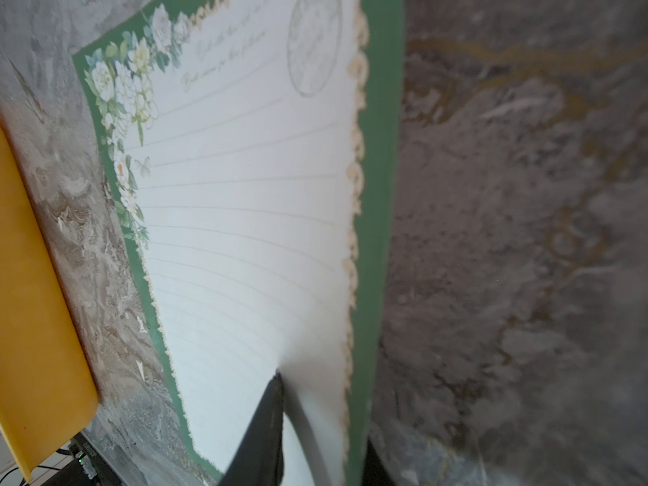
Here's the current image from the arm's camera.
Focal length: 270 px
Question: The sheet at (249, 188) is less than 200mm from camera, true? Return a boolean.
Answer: true

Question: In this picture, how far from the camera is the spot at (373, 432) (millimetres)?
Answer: 73

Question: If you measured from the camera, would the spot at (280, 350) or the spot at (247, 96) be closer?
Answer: spot at (247, 96)

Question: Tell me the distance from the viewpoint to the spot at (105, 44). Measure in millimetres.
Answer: 116

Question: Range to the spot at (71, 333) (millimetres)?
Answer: 262

